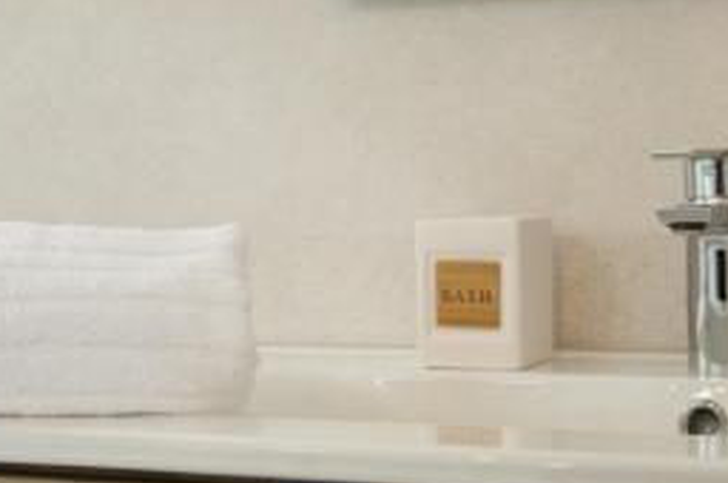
- How far away does the white square soap box sit from the point where this was shot? Answer in a sentence.
- The image puts the white square soap box at a depth of 1.41 meters.
- Is the faucet handle more in the foreground than the folded white towel at 12,319?
- Nope
- The folded white towel at 12,319 from the white square soap box at 484,291, distance? Answer in a sentence.
- Measured in 3D, the distance from the folded white towel at 12,319 to the white square soap box at 484,291 is 0.38 meters.
- Estimate depth: the chrome faucet. Answer in a sentence.
- The range from the camera to the chrome faucet is 1.40 meters.
- Is the distance from the camera to pixel 501,458 smaller than the distance from the camera to pixel 308,339?
- Yep
- Compare the depth of pixel 629,470 and pixel 231,35. Which is farther? Answer in a sentence.
- Between pixel 231,35 and pixel 629,470, the one that lies farther from the camera is pixel 231,35.
